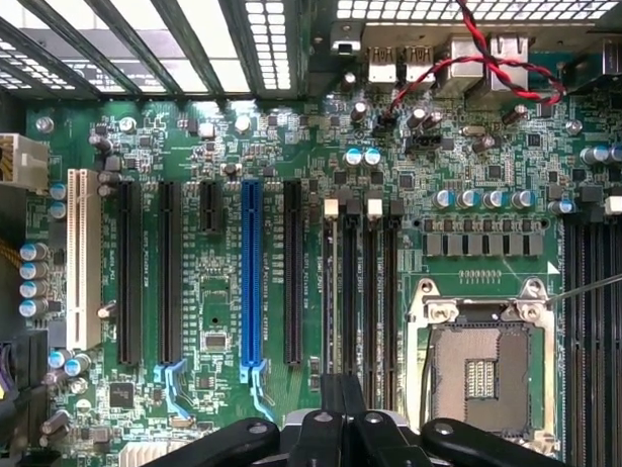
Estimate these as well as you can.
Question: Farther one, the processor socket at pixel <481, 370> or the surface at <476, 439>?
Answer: the processor socket at pixel <481, 370>

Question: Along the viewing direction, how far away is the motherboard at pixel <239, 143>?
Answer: roughly 20.3cm

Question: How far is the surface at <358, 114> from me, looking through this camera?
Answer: roughly 19.6cm

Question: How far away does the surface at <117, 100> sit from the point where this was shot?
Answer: roughly 20.3cm

